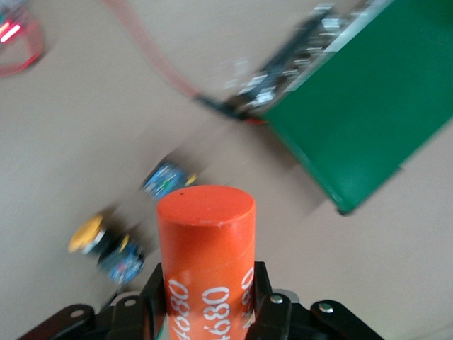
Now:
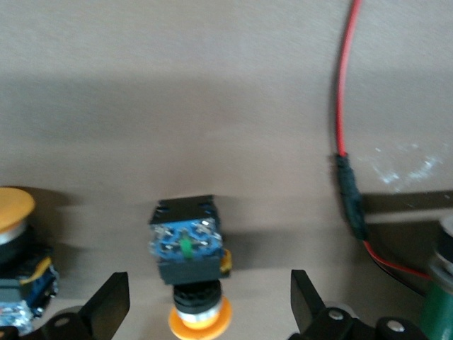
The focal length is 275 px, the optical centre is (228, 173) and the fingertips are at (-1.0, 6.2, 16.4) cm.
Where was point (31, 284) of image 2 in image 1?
[127, 250]
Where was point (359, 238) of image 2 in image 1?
[242, 121]
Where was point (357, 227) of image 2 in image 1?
[236, 118]
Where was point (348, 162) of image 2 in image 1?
[205, 94]
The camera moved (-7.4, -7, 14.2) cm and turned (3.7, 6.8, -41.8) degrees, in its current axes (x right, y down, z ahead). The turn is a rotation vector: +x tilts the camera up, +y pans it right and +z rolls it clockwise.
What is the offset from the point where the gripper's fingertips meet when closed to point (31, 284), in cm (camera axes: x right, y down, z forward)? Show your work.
Match in image 1: (127, 250)
Lens distortion: small
Without the rotation = (127, 250) rotated by (-3.7, -6.8, 41.8) degrees = (55, 167)
Disparity in y = 167 - 284 = -117 px
Pixels from centre = 167 - 173 = -6 px
Depth = (focal length × move down - pixels from centre × move ahead) / disparity = (275 × (-7) - (-6) × 14.2) / (-117) = (-1925 - (-85.2)) / (-117) = -1839.8 / (-117) = 15.7 cm
Right of the camera ≈ -11.4 cm
Down from the camera ≈ 6.4 cm
From the fingertips = (right, down, depth) - fingertips = (-11.4, 6.4, 15.7) - (-1.0, 6.2, 16.4) = (-10.4, 0.2, -0.7) cm
Between the fingers? no
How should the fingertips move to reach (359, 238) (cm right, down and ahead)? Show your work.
Match in image 1: (242, 121)
Lens distortion: small
Without the rotation = (242, 121) rotated by (-3.7, -6.8, 41.8) degrees = (237, 149)
Disparity in x = 237 - 359 = -122 px
Pixels from centre = 237 - 228 = 9 px
Depth = (focal length × move right - pixels from centre × move ahead) / disparity = (275 × (-7.4) - 9 × 14.2) / (-122) = (-2035 - 127.8) / (-122) = -2162.8 / (-122) = 17.7 cm
Right of the camera ≈ 8.6 cm
Down from the camera ≈ 4.3 cm
From the fingertips = (right, down, depth) - fingertips = (8.6, 4.3, 17.7) - (-1.0, 6.2, 16.4) = (9.6, -1.9, 1.3) cm
Between the fingers? no
